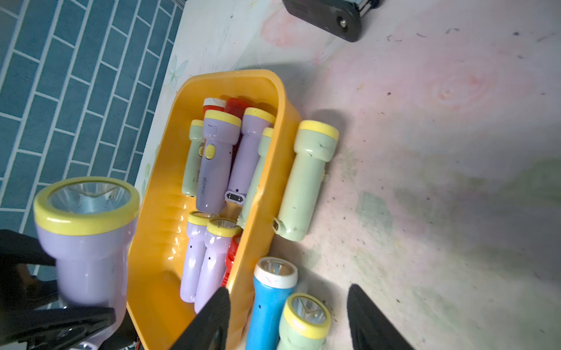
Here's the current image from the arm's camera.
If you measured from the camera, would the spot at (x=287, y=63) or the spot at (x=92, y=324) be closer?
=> the spot at (x=92, y=324)
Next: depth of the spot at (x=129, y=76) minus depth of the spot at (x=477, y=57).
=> 15.1 inches
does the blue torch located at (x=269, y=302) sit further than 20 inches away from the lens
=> no
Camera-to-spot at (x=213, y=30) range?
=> 17.9 inches
